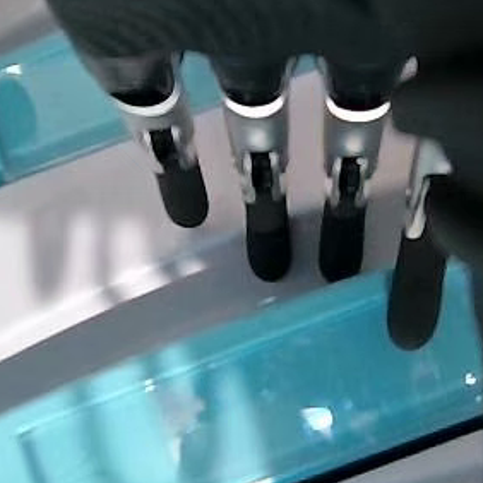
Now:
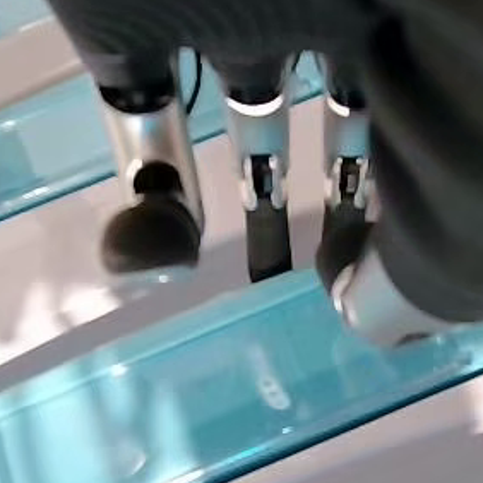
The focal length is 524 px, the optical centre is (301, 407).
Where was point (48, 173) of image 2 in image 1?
[63, 132]
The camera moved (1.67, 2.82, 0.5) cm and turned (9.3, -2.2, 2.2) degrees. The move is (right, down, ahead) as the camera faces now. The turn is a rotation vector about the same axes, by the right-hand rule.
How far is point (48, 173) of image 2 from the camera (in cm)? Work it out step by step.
Same point in image 1: (63, 132)
Lens distortion: too large to triangulate
Estimated depth ~ 22.1 cm
